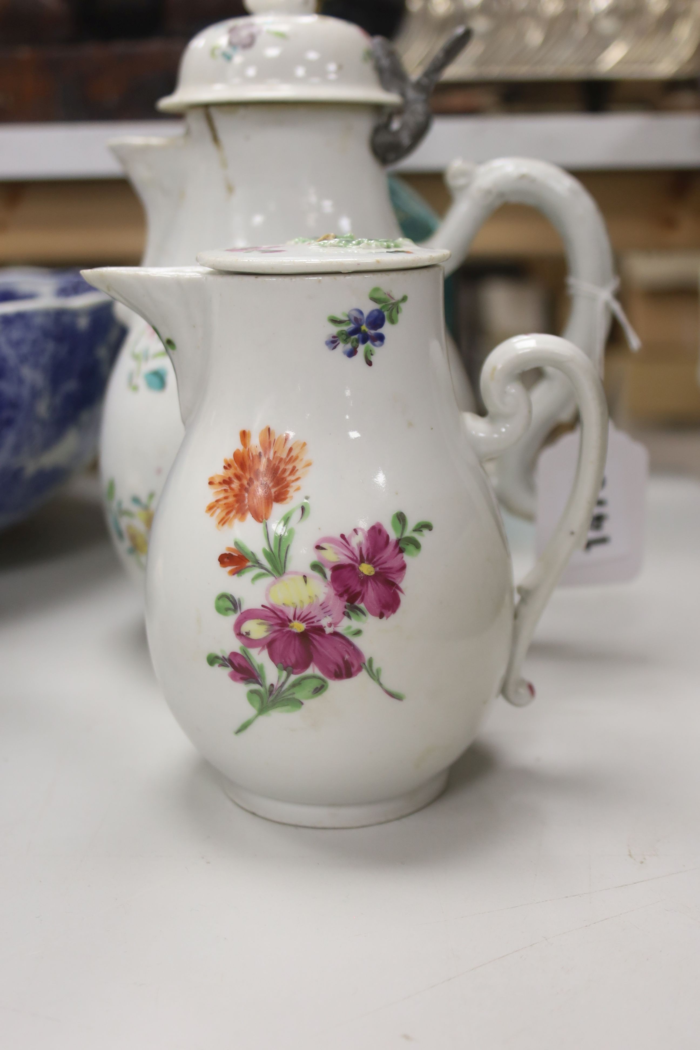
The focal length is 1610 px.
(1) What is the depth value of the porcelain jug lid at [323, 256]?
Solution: 36.9cm
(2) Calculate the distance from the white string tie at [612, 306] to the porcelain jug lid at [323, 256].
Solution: 17.5cm
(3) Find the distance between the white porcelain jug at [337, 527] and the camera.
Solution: 36.8cm
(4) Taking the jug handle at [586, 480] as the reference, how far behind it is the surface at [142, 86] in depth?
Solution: 32.9cm
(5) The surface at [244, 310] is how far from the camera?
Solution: 37.8cm
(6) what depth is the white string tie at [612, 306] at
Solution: 51.8cm
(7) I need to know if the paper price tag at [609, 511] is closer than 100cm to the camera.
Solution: yes
